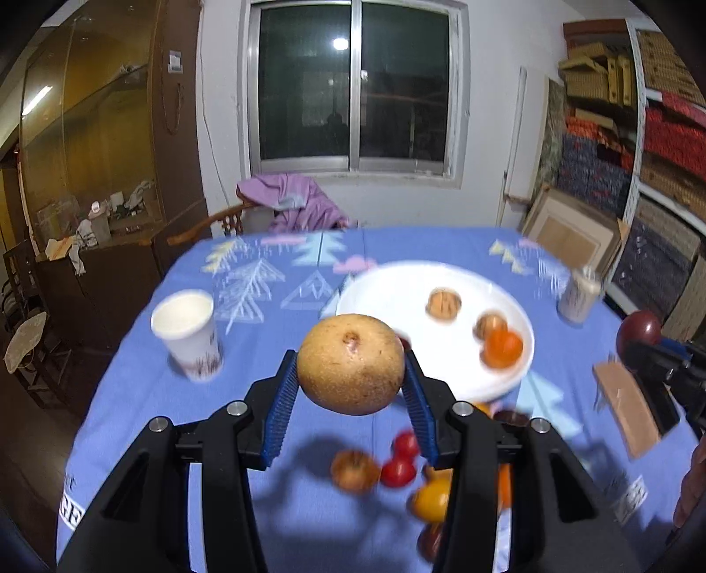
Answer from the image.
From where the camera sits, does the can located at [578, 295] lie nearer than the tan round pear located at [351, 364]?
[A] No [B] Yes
[A] No
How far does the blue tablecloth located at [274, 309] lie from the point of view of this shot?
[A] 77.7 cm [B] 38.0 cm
[B] 38.0 cm
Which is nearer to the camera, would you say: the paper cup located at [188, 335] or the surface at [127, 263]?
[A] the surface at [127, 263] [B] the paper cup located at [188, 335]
[B] the paper cup located at [188, 335]
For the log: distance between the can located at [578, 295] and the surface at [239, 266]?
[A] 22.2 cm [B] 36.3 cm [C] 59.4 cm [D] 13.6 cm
[C] 59.4 cm
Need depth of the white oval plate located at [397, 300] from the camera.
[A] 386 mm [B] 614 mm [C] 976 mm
[A] 386 mm
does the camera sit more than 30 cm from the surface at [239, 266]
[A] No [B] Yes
[B] Yes
